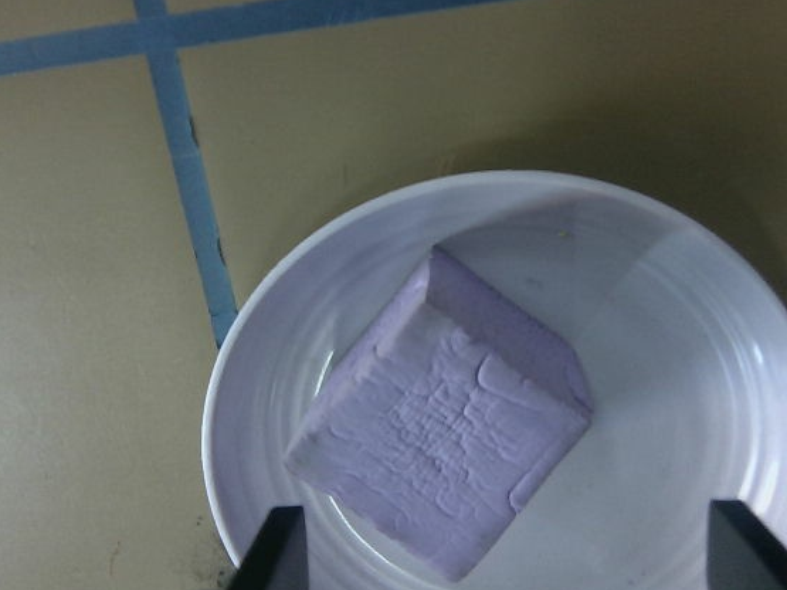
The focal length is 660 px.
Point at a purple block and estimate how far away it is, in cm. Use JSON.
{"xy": [440, 431], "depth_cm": 17.7}
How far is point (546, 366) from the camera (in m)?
0.191
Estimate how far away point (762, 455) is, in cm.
22.3
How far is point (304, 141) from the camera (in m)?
0.213
